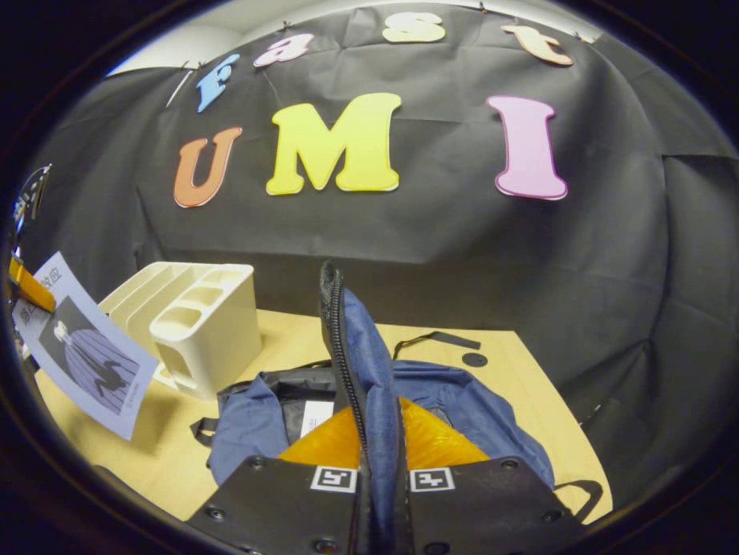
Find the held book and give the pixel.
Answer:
(83, 349)

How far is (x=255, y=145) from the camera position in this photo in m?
0.625

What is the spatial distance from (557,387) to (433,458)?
710mm

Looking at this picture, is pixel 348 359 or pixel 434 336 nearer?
pixel 348 359

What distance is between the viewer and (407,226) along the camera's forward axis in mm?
553

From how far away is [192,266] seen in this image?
1.629 ft

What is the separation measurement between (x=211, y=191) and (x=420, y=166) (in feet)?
2.046

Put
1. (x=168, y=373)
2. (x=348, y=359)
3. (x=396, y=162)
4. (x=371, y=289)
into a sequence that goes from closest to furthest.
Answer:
(x=348, y=359), (x=168, y=373), (x=396, y=162), (x=371, y=289)

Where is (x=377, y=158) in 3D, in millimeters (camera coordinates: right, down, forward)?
(16, -307, 545)

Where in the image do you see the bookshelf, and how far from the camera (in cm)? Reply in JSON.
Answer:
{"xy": [199, 330], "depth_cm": 30.1}

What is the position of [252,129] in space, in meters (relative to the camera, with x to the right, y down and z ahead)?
(-0.354, -0.518, 0.622)

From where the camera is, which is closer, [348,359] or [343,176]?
[348,359]

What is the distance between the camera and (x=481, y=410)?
0.278 meters

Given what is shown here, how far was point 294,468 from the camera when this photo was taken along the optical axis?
0.060m

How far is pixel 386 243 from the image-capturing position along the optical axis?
57.2 centimetres

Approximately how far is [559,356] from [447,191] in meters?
0.534

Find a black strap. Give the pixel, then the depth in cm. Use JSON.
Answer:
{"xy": [457, 340], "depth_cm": 56.0}

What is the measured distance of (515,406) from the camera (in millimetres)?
328

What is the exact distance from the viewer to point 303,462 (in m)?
0.071

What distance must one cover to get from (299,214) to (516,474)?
661 millimetres
